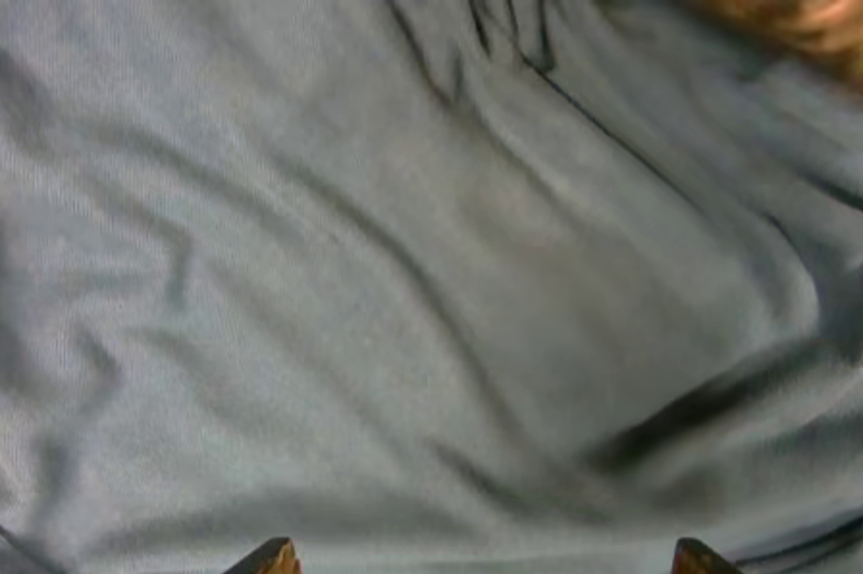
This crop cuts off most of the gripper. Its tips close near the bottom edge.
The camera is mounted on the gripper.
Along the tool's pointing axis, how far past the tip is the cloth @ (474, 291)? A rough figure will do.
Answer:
Roughly 0.14 m.
